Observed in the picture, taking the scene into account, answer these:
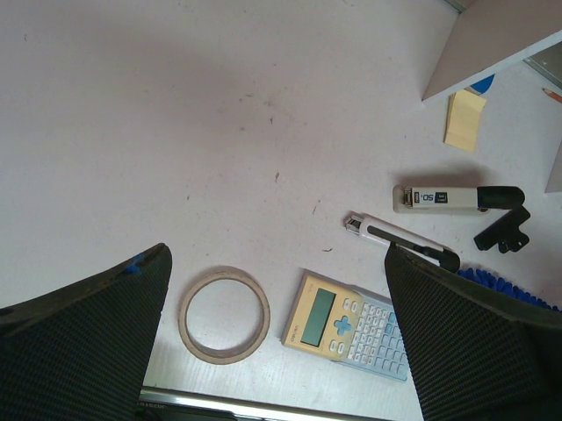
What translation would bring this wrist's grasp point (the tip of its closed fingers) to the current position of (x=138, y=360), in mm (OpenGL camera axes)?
(-46, -33, 34)

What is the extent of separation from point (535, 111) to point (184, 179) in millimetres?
515

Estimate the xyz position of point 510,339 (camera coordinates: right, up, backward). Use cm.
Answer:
(4.7, -2.7, -7.0)

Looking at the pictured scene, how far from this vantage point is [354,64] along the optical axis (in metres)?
0.417

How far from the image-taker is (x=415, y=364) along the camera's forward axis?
0.118 m

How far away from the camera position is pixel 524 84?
1.654 feet

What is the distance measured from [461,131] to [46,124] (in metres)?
0.478

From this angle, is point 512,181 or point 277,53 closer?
point 277,53

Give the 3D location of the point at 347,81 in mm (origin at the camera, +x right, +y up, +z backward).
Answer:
(79, 155, -412)

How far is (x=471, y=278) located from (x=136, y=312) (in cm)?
43.9

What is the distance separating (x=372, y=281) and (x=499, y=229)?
20.5 centimetres

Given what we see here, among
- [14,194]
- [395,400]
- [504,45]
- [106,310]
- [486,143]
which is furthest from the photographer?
[486,143]

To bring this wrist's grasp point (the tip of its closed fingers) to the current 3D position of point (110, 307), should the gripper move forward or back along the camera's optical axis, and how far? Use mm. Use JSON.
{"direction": "back", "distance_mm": 53}

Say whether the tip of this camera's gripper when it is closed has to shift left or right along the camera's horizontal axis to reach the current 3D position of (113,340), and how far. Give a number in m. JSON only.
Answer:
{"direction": "left", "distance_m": 0.046}

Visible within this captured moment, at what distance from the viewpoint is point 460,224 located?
0.453 meters

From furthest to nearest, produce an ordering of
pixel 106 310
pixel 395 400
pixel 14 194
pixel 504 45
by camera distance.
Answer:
pixel 395 400 > pixel 504 45 > pixel 14 194 > pixel 106 310

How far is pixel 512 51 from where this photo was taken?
0.327 metres

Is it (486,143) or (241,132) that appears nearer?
(241,132)

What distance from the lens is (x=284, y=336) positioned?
0.363 meters

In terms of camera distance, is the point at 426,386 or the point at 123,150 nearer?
the point at 426,386

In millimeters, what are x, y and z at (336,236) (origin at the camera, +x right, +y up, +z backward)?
(64, -30, -397)

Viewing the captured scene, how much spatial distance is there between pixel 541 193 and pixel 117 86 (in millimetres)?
577

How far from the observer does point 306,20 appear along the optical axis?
0.400 m

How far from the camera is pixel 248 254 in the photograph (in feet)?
1.194

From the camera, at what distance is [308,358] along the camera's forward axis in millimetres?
378

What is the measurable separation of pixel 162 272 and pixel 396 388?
1.238 feet

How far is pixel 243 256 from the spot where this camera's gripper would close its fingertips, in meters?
0.219
